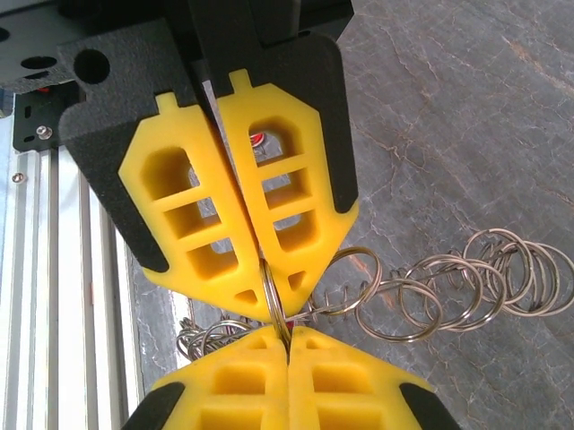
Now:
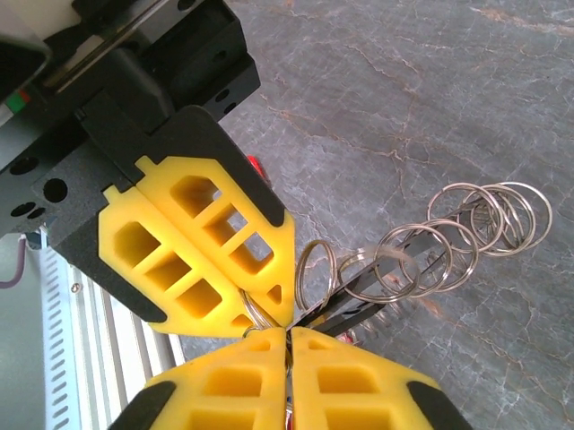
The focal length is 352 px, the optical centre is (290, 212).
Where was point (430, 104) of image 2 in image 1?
[440, 115]
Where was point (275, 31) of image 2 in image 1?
out of view
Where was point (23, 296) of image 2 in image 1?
out of view
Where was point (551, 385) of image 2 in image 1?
[463, 386]
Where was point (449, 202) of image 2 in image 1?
[430, 211]
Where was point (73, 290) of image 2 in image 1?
[14, 180]
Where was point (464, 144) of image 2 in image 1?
[458, 163]
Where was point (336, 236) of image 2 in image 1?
hidden
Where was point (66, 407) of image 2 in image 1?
out of view
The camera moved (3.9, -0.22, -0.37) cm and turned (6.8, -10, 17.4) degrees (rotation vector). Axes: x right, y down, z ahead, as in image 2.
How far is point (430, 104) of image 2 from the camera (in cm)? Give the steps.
Same point in image 1: (440, 115)
Lens distortion: small
Corrected for the turn = (440, 115) rotated by (-6.8, 10, -17.4) degrees = (478, 100)
Shift in x = 478 - 430 = 48 px
Pixels from centre = 478 - 290 = 188 px
Depth = (focal length * move right - pixels from centre * move ahead) / shift = (352 * 3.9 - 188 * (-0.37)) / 48 = (1372.8 - (-69.56)) / 48 = 1442.36 / 48 = 30.0 cm
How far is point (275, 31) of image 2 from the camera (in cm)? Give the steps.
Same point in image 1: out of view, so can't triangulate
Estimated depth: about 42.6 cm
